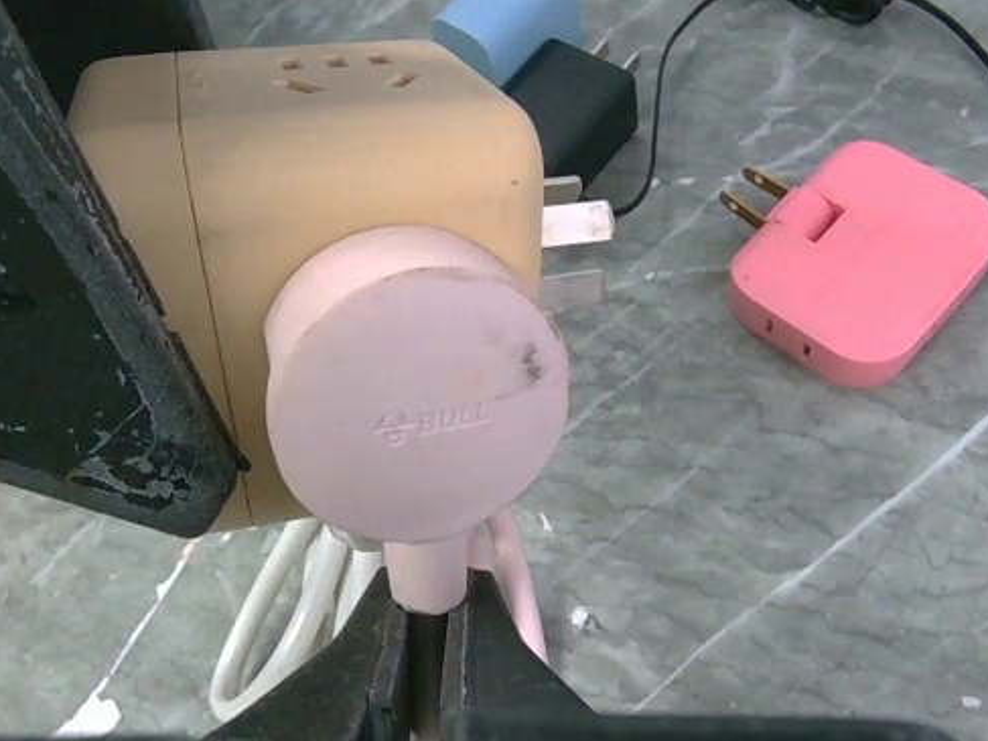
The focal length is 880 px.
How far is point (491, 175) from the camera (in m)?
0.105
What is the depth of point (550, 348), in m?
0.100
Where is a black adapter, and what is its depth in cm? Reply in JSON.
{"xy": [577, 98], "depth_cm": 27.3}
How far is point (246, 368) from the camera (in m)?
0.108
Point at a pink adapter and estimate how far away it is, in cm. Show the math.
Position in the image: (871, 260)
Endpoints: (789, 356), (933, 169)
Apparent size = √((933 - 789)² + (356 - 169)²) = 236 px
True size ≈ 6.7 cm
Depth = focal length × true size / apparent size = 880 × 6.7 / 236 = 25.0 cm
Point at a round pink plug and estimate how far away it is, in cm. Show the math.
Position in the image: (414, 413)
Endpoints: (294, 273), (514, 498)
Apparent size = √((514 - 294)² + (498 - 273)²) = 315 px
True size ≈ 3.7 cm
Depth = focal length × true size / apparent size = 880 × 3.7 / 315 = 10.3 cm
